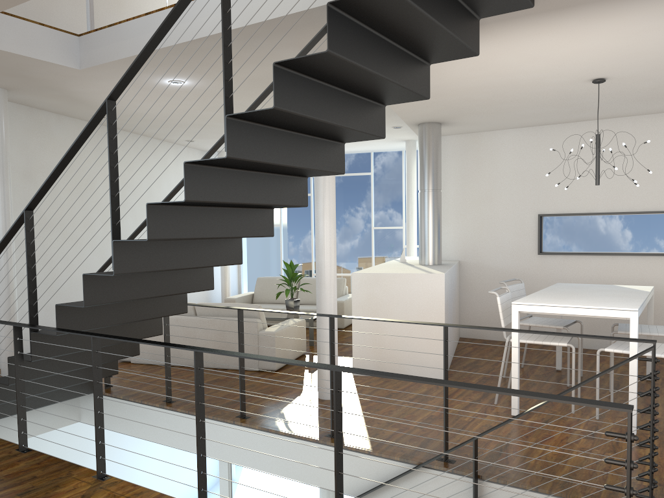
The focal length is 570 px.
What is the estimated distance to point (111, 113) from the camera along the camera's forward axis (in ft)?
8.90

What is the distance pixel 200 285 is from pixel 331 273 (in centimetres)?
93

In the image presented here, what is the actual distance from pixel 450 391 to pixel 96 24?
374cm

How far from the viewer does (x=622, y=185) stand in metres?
5.36

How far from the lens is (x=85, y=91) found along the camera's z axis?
488cm

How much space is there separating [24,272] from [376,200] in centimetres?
527

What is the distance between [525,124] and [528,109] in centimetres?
71

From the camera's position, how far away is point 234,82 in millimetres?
4678

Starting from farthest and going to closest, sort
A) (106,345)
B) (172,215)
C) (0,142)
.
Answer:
(0,142)
(106,345)
(172,215)

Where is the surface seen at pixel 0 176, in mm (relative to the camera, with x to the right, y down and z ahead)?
(-2744, -724, 4766)

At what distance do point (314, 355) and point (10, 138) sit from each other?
343 cm

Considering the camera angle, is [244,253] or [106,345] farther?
[244,253]

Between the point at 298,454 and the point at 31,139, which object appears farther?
the point at 31,139

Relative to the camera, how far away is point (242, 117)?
2.33 metres

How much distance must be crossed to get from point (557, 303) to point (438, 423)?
1036 mm

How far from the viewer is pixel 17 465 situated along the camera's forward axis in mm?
2980

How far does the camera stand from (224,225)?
3011 millimetres

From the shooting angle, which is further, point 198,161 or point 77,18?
point 77,18

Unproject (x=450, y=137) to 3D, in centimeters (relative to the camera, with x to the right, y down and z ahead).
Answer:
(129, -137, 622)

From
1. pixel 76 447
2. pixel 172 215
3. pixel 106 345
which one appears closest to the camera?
pixel 172 215

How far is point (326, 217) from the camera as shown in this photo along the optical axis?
3979 mm

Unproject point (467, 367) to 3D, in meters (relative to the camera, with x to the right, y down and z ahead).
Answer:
(1.16, 0.89, 4.92)

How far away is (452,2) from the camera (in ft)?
7.75
